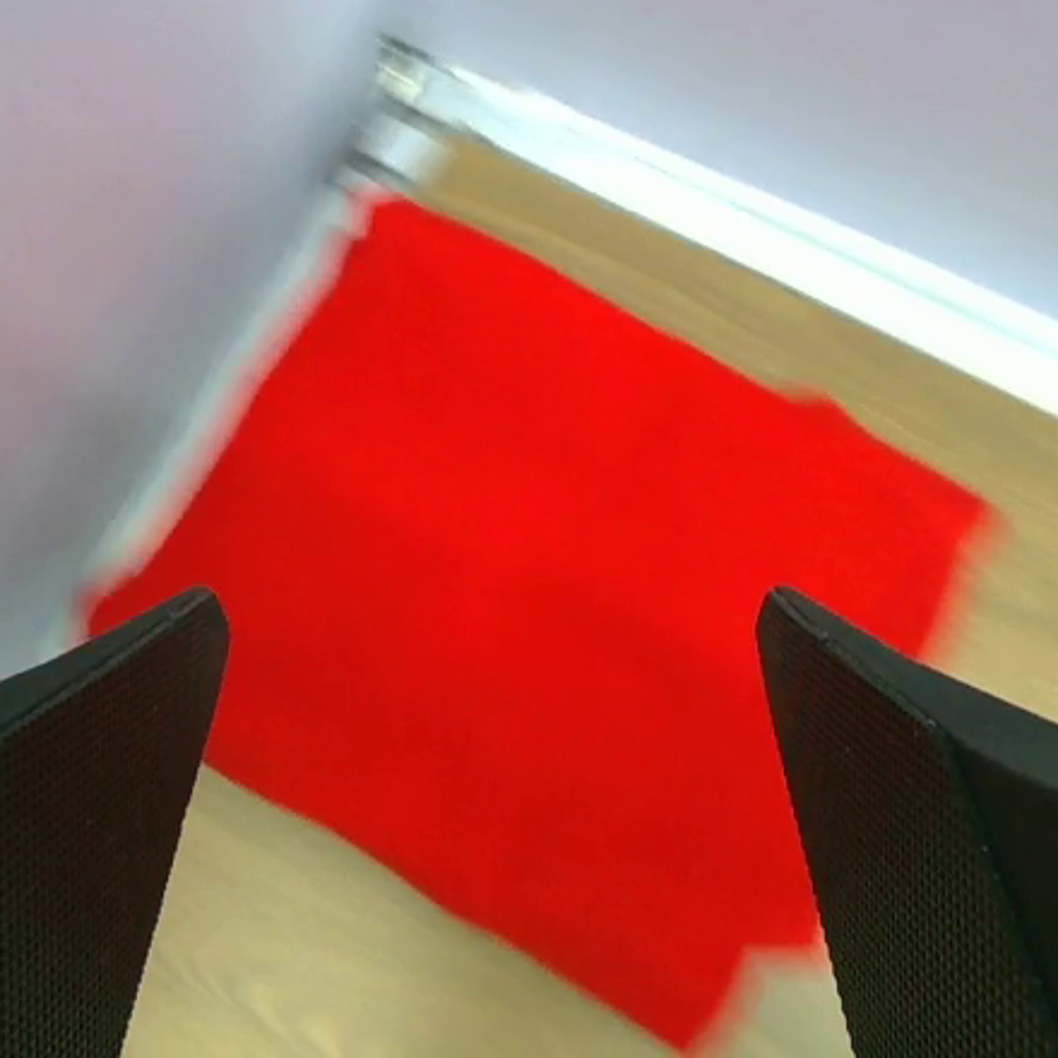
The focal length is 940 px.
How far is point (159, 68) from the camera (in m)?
0.286
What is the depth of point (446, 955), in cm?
31.8
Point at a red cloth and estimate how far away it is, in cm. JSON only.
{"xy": [496, 522], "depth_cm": 34.7}
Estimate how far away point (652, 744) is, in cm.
32.9
